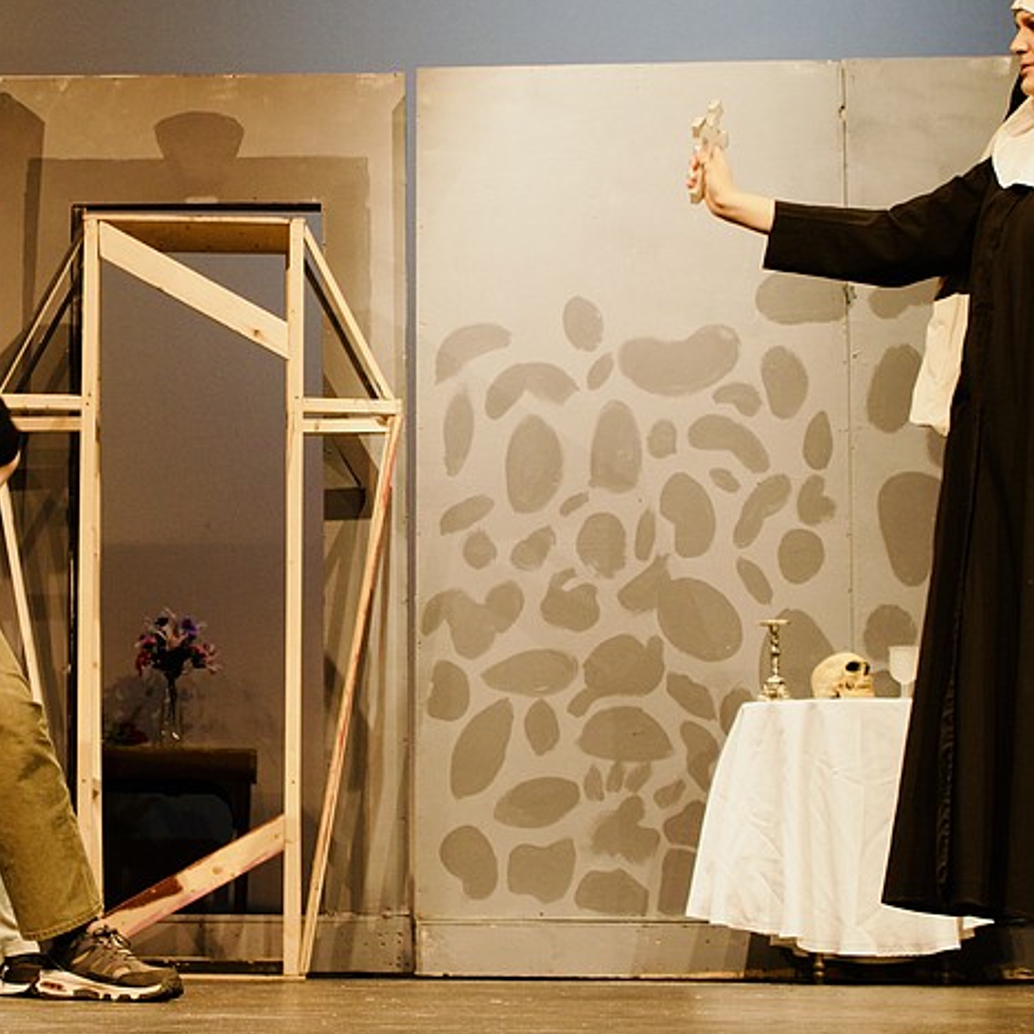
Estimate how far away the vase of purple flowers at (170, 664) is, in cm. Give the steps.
Endpoints: (203, 631), (156, 736)
Actual span ≈ 29.8 cm
Span in pixels = √((203 - 156)² + (736 - 631)²) = 115 px
Focal length ≈ 2210 px
Distance from the camera = focal length × actual span / span in pixels = 2210 × 29.8 / 115 = 572.7 cm
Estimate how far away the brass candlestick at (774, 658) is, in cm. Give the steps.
Endpoints: (773, 617), (774, 700)
Actual span ≈ 19.6 cm
Span in pixels = √((774 - 773)² + (700 - 617)²) = 83 px
Distance from the camera = focal length × actual span / span in pixels = 2210 × 19.6 / 83 = 521.9 cm
